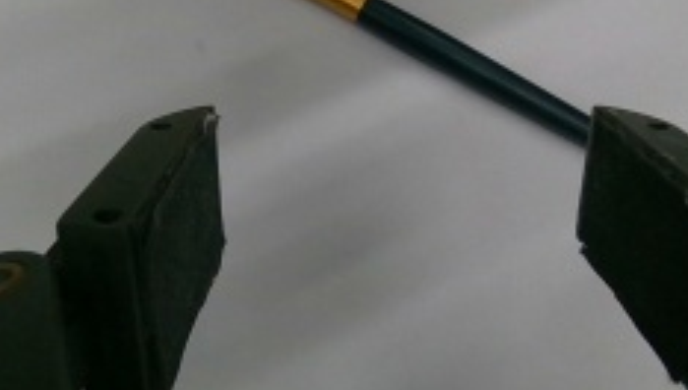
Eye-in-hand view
<question>depth of the brush at pixel 432,45
(Unit: meters)</question>
<answer>0.149</answer>
<question>Work out how far point 488,302 is from the camera's viewpoint. (Unit: meters)</question>
<answer>0.147</answer>
<question>Estimate the distance between the camera and point 473,273. (Unit: meters)</question>
<answer>0.148</answer>
<question>How far away from the viewer does point 370,311 sit? (Unit: meters)</question>
<answer>0.145</answer>
<question>What's the range from the camera to point 414,45? (Unit: meters)</question>
<answer>0.150</answer>
<question>How far is point 417,158 from me, looking through this camera? (Unit: meters)</question>
<answer>0.150</answer>
<question>Point 506,4 — depth? (Unit: meters)</question>
<answer>0.156</answer>
